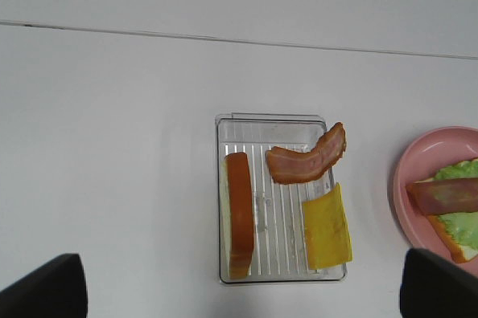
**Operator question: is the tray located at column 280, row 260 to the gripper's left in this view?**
No

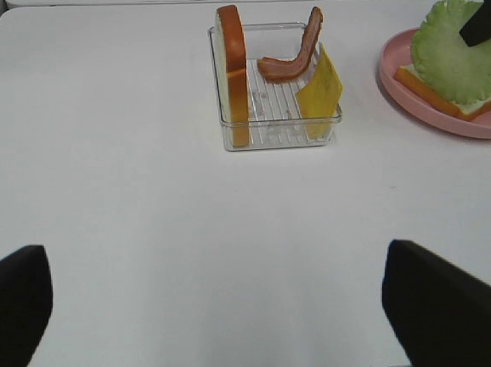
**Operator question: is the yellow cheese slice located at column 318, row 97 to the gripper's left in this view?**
No

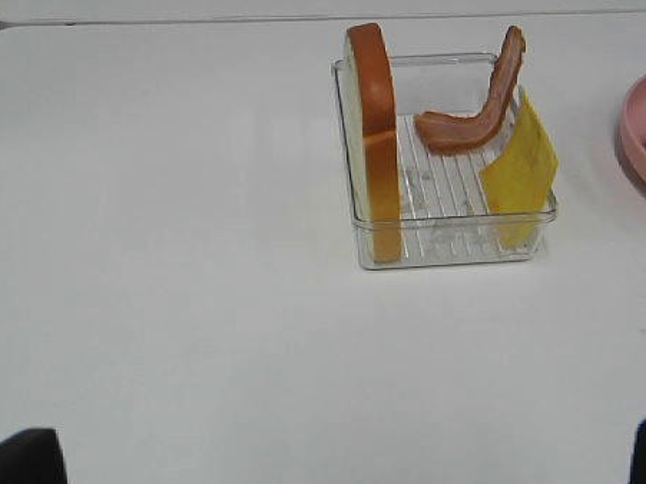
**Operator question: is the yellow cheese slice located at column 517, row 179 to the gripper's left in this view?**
No

